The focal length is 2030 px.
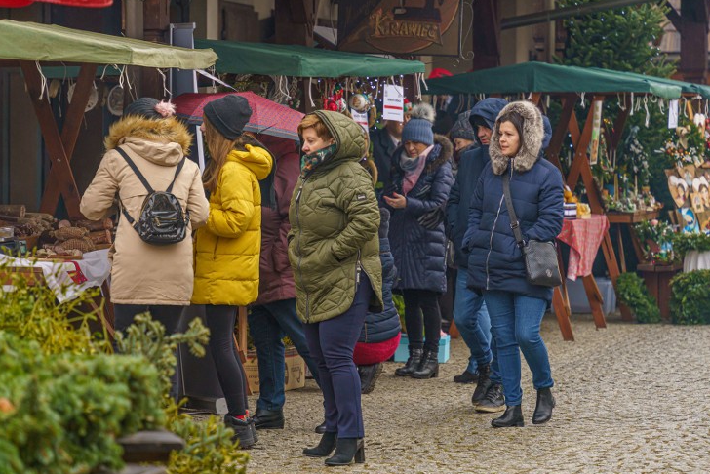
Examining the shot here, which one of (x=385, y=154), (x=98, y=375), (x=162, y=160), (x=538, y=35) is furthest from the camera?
(x=538, y=35)

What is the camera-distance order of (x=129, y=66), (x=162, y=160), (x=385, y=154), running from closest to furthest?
(x=162, y=160) < (x=129, y=66) < (x=385, y=154)

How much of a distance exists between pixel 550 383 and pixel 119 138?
9.72 feet

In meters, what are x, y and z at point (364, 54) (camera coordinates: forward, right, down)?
(15.64, 0.07, -1.41)

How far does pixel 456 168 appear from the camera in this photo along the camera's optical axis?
15.0 m

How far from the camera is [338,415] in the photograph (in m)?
9.24

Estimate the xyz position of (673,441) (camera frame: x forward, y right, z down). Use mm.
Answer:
(10223, 1603, 1028)

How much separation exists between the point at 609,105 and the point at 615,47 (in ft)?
2.99

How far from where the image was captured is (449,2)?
51.0 feet

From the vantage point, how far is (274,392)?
10.5m

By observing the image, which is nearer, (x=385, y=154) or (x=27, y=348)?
(x=27, y=348)

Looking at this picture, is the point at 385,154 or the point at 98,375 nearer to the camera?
the point at 98,375

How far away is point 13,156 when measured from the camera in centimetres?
1640

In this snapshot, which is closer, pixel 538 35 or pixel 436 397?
pixel 436 397

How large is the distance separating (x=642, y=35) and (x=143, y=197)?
12642 mm

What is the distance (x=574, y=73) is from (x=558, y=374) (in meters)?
3.44

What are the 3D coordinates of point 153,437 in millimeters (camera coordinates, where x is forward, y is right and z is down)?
(4314, -427, 425)

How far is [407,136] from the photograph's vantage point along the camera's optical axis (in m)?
13.5

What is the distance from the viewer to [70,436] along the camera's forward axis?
154 inches

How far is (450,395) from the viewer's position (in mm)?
12571

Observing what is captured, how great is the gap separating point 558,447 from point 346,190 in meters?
1.89

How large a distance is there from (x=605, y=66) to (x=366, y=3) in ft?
20.2

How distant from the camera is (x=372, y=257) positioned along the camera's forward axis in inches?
363
